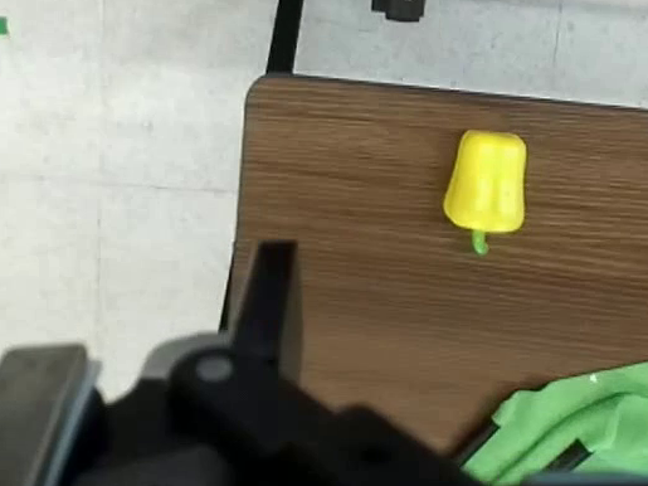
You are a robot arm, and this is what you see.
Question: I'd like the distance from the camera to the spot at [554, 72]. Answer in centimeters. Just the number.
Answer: 120.5

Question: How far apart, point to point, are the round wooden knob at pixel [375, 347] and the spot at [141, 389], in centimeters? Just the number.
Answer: Not in this picture

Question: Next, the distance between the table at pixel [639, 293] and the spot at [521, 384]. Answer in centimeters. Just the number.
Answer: 9.8

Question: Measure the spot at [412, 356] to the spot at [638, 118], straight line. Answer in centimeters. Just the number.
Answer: 21.1

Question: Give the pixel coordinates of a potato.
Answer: Not in the image

